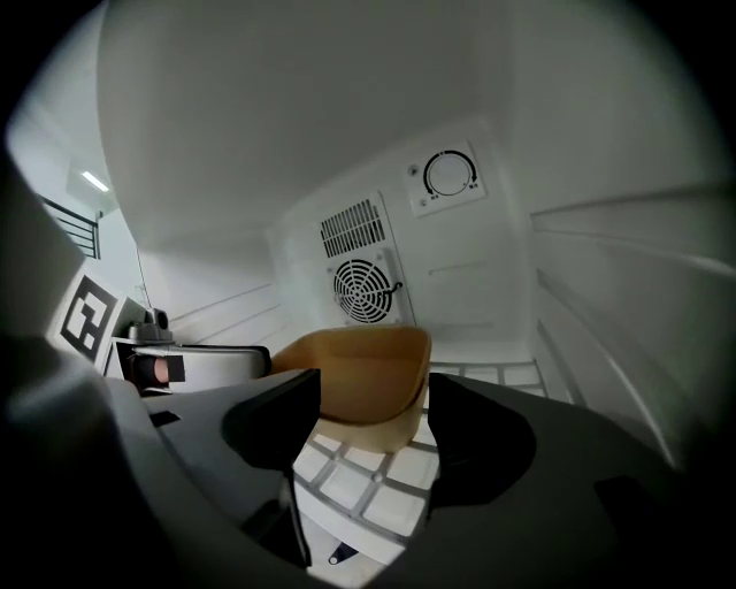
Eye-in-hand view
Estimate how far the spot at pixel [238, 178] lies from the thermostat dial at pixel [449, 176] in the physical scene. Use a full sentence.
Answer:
The Euclidean distance from the thermostat dial at pixel [449, 176] to the spot at pixel [238, 178] measures 19.2 cm.
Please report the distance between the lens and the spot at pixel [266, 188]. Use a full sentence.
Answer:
The spot at pixel [266, 188] has a depth from the camera of 16.1 cm.
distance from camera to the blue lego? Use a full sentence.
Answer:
I can't tell, because I don't see any blue lego.
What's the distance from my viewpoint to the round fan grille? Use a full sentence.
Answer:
The camera is separated from the round fan grille by 19.3 cm.
